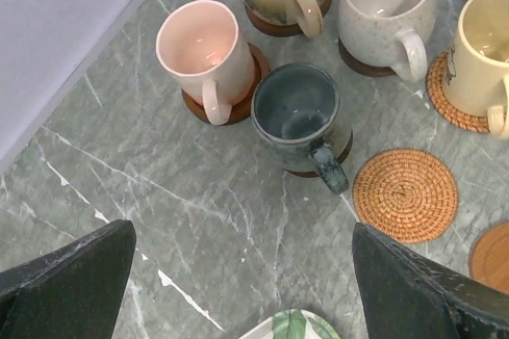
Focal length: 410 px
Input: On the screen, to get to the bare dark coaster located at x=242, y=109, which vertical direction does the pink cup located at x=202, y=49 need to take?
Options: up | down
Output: down
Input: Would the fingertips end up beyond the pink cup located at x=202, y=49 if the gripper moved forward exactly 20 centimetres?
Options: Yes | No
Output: No
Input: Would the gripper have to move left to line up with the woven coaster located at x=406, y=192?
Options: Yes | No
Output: No
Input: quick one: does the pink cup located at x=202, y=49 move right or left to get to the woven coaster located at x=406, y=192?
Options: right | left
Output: right
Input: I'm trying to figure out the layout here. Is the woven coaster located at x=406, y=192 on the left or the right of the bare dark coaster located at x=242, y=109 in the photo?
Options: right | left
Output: right
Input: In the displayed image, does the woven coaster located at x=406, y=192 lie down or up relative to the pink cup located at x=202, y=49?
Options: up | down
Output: down
